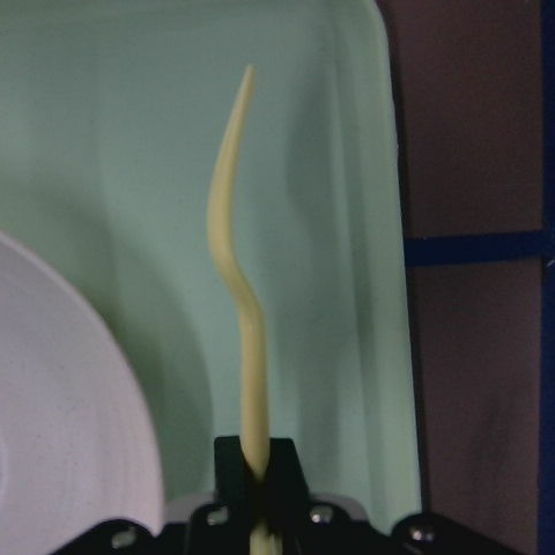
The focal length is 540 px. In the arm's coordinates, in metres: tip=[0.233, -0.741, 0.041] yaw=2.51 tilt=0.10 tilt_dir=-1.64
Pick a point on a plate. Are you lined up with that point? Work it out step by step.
Plate: pixel (17, 442)
Spot straight below the gripper: (254, 472)
Error right in the image: about -0.085 m
Error up in the image: about 0.000 m
Image right, in the arm's axes = (cos(yaw), sin(yaw)) = (cos(2.51), sin(2.51)) = (-0.807, 0.590)
Image up, in the arm's axes = (-sin(yaw), cos(yaw)) = (-0.590, -0.807)
Move = error right * image right + error up * image up = -0.085 * (-0.807, 0.590) + 0.000 * (-0.590, -0.807) = (0.069, -0.050) m
Goal = tip + move = (0.233, -0.741) + (0.069, -0.050) = (0.302, -0.791) m
Length of the move = sqrt(0.069^2 + (-0.050)^2) = 0.085 m
Lined up (within 0.02 m)? 0.085 >= 0.02, so no
